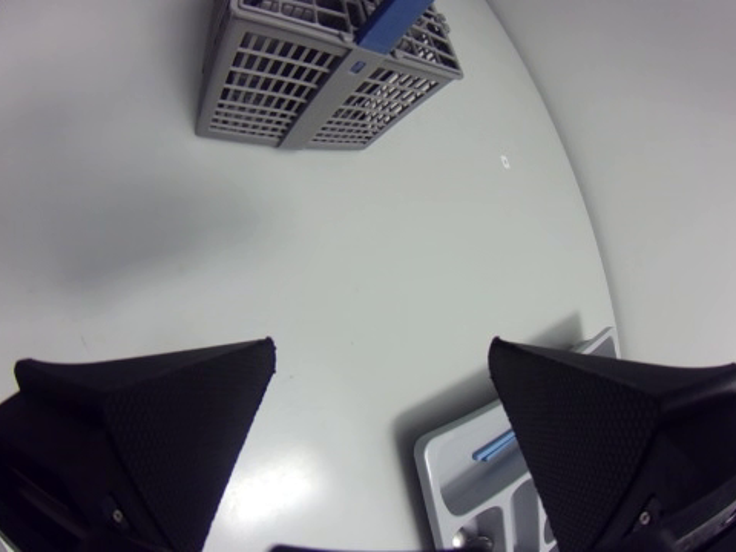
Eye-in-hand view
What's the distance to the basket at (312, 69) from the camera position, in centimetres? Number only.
16.5
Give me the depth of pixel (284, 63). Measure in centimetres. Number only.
15.7
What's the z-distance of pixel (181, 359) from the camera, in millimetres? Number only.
72
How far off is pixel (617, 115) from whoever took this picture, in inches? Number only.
18.6
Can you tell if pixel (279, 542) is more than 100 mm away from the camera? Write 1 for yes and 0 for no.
1
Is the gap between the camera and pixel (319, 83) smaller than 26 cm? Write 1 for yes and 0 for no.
1
